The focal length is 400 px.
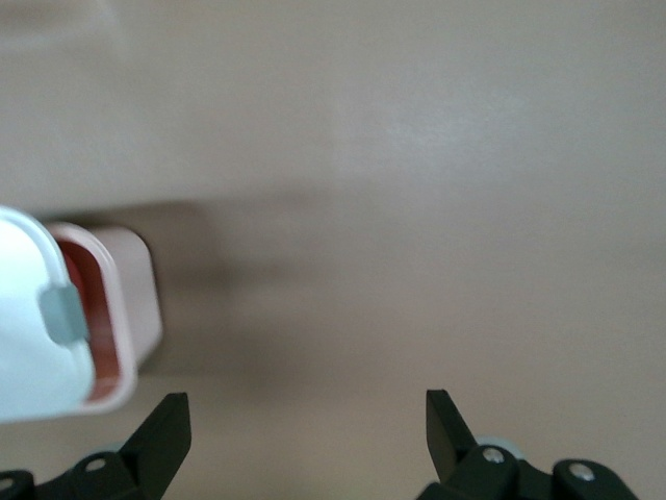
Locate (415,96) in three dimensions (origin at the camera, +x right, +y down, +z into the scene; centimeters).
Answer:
(10.7, -20.8, 53.7)

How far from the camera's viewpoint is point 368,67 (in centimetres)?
53.2

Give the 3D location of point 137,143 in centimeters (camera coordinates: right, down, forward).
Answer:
(-28.1, -15.4, 57.0)

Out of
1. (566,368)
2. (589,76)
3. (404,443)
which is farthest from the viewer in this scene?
(404,443)

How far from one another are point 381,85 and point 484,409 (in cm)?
51.2

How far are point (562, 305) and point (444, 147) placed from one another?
292 mm

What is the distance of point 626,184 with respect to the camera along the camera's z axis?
1.795ft

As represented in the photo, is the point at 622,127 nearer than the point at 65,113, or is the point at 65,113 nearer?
the point at 622,127

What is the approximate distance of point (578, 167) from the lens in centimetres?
54.5

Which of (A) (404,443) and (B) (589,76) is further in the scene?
(A) (404,443)

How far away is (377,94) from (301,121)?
0.356 ft

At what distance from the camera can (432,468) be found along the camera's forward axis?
66.3 cm

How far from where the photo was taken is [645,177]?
0.544m

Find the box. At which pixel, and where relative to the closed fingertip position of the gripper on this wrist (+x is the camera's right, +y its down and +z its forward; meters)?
[133, 302], offset (-0.249, 0.006, 0.352)

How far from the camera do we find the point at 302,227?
0.585 metres

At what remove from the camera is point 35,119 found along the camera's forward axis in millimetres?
569

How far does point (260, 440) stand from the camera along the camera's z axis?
669 millimetres

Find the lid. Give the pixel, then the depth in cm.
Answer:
[26,344], 47.0 cm

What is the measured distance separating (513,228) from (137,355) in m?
0.541
